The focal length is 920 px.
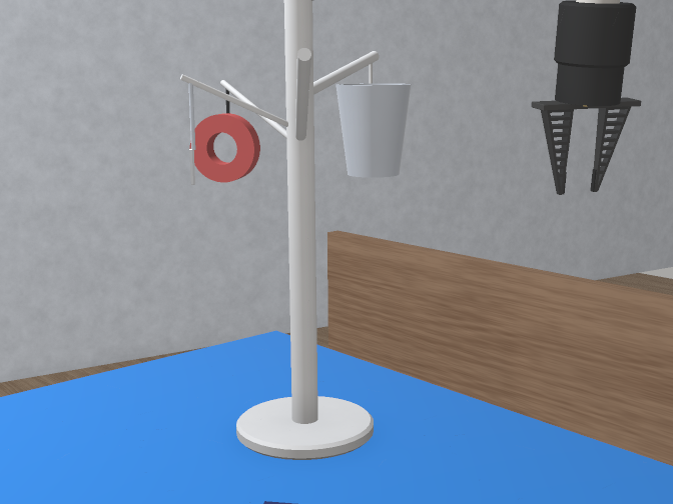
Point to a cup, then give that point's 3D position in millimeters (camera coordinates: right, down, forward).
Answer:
(373, 127), at (35, -119, 872)

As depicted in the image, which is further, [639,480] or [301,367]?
[301,367]

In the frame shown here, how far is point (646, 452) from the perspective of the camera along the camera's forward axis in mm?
948

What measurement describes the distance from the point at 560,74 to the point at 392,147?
19.7 centimetres

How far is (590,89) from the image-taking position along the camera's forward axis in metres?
0.911

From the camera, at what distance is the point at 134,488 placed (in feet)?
2.554

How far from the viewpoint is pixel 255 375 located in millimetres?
1060

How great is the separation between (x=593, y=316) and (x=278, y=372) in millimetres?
361

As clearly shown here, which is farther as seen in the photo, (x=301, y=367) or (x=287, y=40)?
(x=301, y=367)

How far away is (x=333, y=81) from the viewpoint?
0.865 metres

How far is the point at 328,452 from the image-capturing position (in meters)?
0.832

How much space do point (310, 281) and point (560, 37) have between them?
1.156ft

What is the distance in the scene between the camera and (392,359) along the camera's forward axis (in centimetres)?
122.4

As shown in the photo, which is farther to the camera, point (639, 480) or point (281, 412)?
point (281, 412)

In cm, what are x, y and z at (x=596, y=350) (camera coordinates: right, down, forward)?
(27.7, 10.5, 97.8)

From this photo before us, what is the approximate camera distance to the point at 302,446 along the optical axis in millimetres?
828

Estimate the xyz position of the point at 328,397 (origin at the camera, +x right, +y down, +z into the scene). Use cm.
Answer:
(-0.8, 15.1, 94.8)

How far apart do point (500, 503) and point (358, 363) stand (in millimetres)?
376
